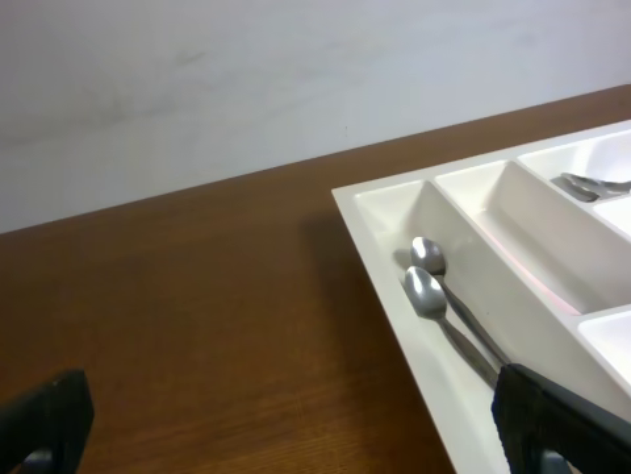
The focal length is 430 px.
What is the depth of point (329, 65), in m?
0.566
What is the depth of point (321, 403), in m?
0.284
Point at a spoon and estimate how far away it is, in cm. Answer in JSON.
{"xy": [423, 290], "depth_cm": 32.3}
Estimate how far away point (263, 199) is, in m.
0.548
